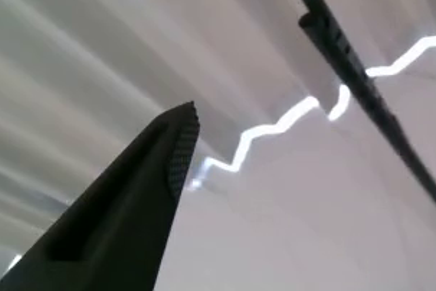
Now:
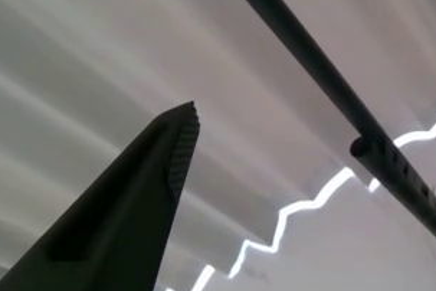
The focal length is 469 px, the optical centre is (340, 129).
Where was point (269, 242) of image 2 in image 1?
[230, 161]
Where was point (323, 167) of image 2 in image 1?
[288, 93]
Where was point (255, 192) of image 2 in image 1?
[222, 113]
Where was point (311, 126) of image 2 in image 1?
[278, 50]
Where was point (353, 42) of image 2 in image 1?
out of view
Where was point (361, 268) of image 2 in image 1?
[317, 187]
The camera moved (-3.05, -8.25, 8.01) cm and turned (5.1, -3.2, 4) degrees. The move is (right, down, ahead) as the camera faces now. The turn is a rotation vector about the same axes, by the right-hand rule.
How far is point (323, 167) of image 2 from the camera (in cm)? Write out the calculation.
In image 1: (288, 93)
Lens distortion: small
Without the rotation = (288, 93) rotated by (-5.1, 3.2, -4) degrees = (314, 138)
Parallax in y = 138 − 167 = -29 px
Pixels from centre = 138 − 129 = 9 px
Depth = (focal length × move down − pixels from centre × move ahead) / parallax = (469 × (-8.25) − 9 × 8.01) / (-29) = (-3869.25 − 72.09) / (-29) = -3941.34 / (-29) = 135.9 cm
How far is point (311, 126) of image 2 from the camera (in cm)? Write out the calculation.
In image 1: (278, 50)
Lens distortion: small
Without the rotation = (278, 50) rotated by (-5.1, 3.2, -4) degrees = (301, 96)
Parallax in y = 96 − 126 = -30 px
Pixels from centre = 96 − 129 = -33 px
Depth = (focal length × move down − pixels from centre × move ahead) / parallax = (469 × (-8.25) − (-33) × 8.01) / (-30) = (-3869.25 − (-264.33)) / (-30) = -3604.92 / (-30) = 120.2 cm
